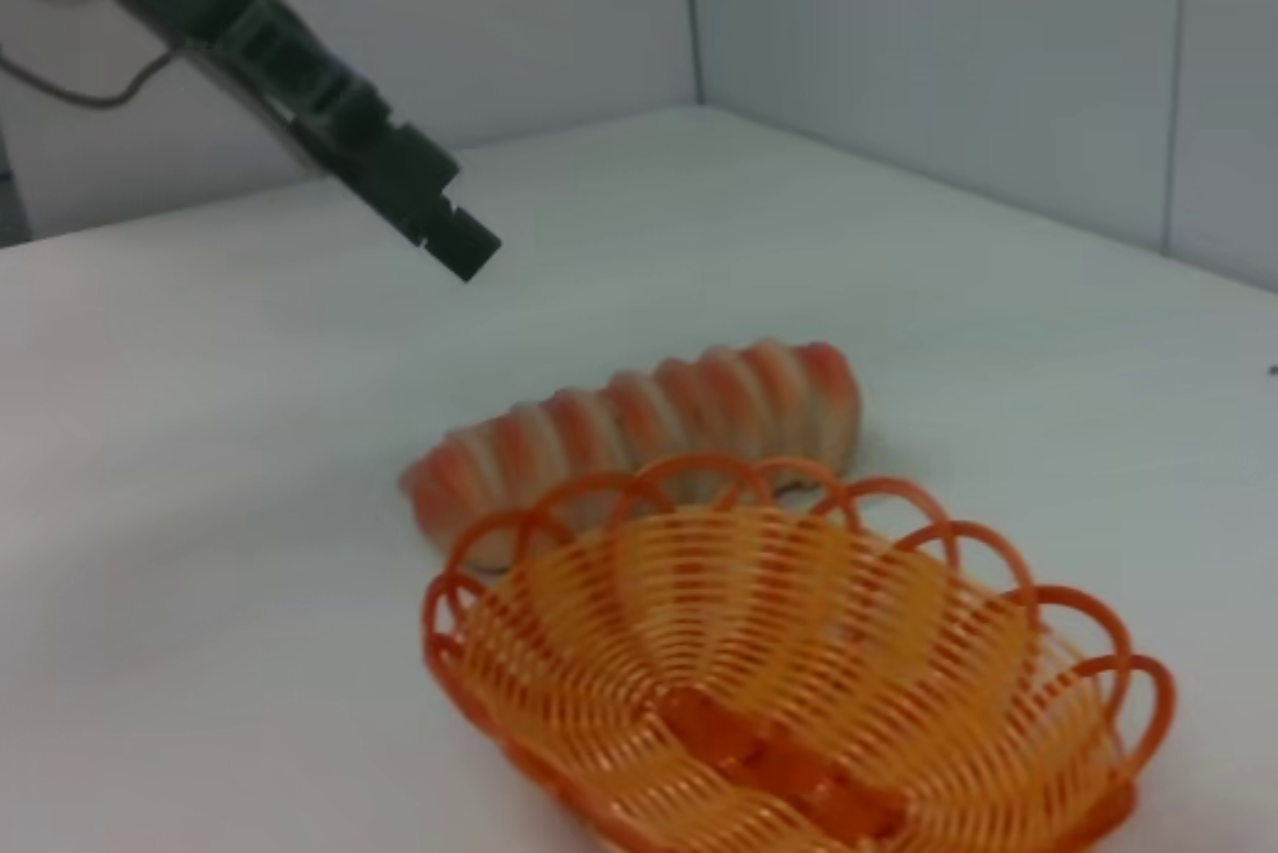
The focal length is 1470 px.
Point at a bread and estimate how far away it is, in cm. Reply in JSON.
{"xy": [634, 426], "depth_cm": 43.5}
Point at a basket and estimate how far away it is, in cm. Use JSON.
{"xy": [951, 673], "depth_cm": 34.7}
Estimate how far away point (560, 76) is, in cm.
90.8
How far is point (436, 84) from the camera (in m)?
0.871
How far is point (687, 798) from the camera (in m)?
0.330
